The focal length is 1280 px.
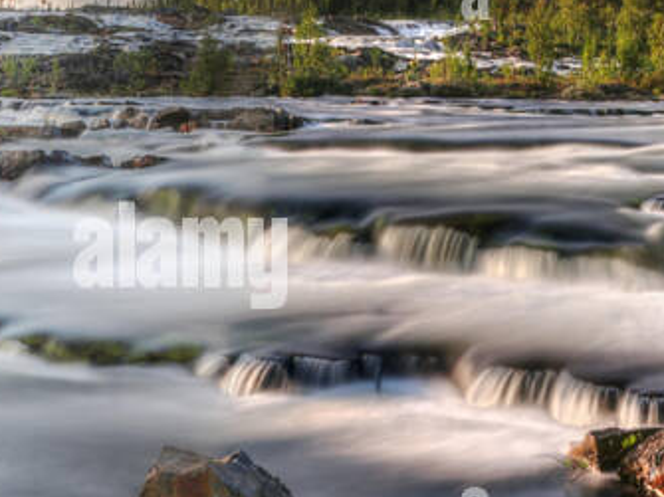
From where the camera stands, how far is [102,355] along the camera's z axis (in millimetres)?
13035

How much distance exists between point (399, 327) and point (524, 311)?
1567 millimetres

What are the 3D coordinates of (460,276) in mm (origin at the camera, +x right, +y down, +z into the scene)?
(1625, 378, 16994)

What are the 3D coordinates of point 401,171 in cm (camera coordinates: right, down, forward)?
(122, -141, 2435)

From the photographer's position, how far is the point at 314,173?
24.2 m

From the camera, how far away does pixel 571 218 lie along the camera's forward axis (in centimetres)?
1921

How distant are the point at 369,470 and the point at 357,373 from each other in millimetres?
2358

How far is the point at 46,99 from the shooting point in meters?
43.1

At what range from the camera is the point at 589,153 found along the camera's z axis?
27.1 metres

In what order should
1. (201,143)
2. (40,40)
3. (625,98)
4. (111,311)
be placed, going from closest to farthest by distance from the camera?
(111,311) → (201,143) → (625,98) → (40,40)

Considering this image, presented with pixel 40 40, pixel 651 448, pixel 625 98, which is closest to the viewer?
pixel 651 448

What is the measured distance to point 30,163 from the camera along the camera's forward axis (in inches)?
973

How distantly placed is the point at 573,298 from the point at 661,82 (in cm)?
4921

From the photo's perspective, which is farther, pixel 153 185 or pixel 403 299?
pixel 153 185

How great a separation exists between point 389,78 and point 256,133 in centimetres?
2641

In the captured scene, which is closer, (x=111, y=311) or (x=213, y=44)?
(x=111, y=311)

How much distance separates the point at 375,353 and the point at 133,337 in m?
2.61

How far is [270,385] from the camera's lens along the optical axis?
12.2m

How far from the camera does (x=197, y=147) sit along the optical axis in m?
28.6

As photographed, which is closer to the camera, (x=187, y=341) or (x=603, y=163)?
(x=187, y=341)

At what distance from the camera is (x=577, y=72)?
235ft

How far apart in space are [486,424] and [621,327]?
3.04m

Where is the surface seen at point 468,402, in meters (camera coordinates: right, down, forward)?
(1.24, 1.44, 12.02)
